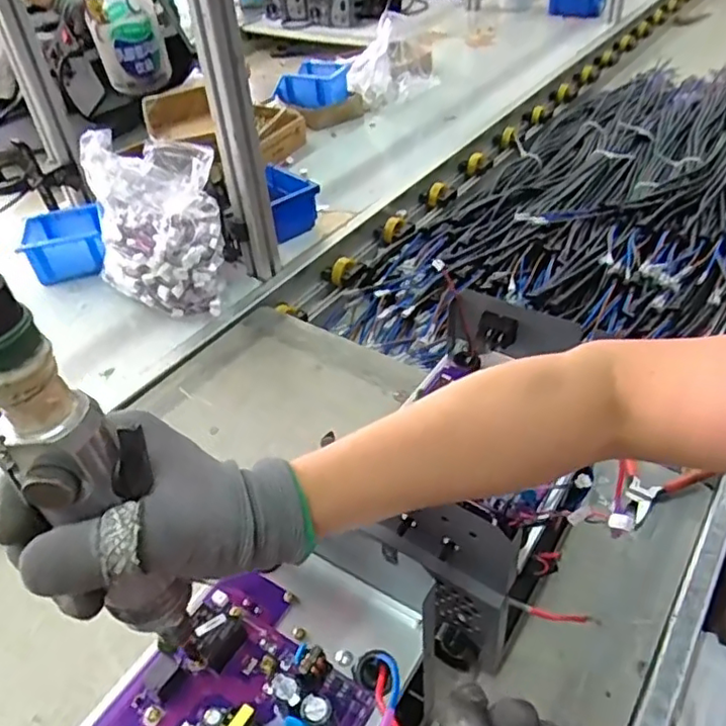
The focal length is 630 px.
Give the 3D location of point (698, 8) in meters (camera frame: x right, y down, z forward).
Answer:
(1.146, -1.212, 2.140)

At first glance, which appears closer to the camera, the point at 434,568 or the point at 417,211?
the point at 434,568

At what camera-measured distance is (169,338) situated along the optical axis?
84.2cm

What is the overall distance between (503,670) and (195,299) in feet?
1.94

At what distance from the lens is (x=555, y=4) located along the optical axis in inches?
68.74

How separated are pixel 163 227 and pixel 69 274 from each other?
0.24m

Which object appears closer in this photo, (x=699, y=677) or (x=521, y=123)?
(x=699, y=677)

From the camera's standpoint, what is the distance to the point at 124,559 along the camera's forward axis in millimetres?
237

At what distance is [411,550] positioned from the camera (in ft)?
1.44

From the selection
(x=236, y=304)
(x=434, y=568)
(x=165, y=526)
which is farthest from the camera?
(x=236, y=304)

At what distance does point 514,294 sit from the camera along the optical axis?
922mm

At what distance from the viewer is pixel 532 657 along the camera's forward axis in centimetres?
50.3

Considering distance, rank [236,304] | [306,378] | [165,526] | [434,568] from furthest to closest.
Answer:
1. [236,304]
2. [306,378]
3. [434,568]
4. [165,526]

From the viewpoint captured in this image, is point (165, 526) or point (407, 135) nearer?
point (165, 526)

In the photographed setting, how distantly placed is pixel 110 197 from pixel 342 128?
0.66 m

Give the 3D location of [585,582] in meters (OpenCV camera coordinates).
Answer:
(0.194, 0.191, 0.544)

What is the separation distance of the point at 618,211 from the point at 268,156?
645 mm

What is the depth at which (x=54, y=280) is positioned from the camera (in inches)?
37.19

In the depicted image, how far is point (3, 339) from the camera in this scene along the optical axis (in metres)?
0.20

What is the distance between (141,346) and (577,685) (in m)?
0.64

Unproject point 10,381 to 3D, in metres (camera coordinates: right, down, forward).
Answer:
(-0.114, 0.006, 0.203)

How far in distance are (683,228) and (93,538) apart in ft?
3.53

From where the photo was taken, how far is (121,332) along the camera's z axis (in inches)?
35.75
